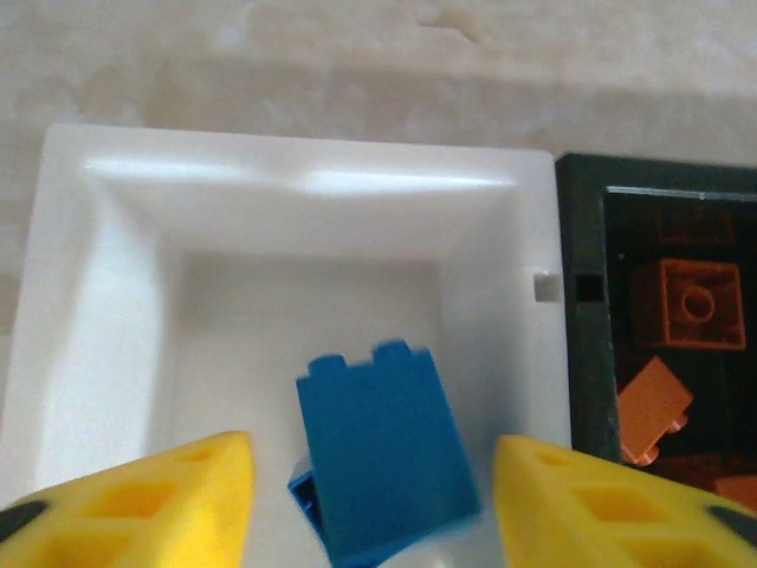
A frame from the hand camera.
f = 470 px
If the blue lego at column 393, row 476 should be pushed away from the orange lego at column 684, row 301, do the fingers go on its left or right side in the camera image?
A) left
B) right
B
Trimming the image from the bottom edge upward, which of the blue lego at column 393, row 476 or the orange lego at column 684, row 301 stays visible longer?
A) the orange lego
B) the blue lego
A
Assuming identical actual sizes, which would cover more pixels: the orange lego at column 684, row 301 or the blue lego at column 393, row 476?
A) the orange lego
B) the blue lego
B
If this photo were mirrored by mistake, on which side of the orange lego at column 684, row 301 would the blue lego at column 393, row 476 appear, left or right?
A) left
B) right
B
